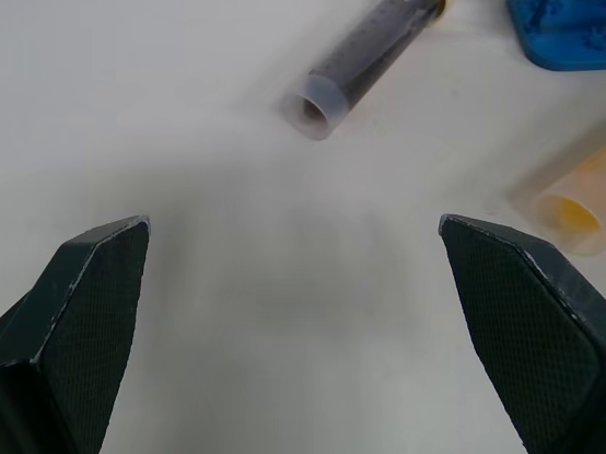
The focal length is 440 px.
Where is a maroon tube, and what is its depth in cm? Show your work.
Location: (372, 50)
Edge pixels: (351, 30), (389, 66)
Span in the image = √((389 - 351)² + (66 - 30)²) = 52 px
Real span ≈ 2.4 cm
Depth = focal length × real span / span in the image = 440 × 2.4 / 52 = 20.3 cm
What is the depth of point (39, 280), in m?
0.067
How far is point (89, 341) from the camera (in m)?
0.068
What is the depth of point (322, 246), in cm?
16.2
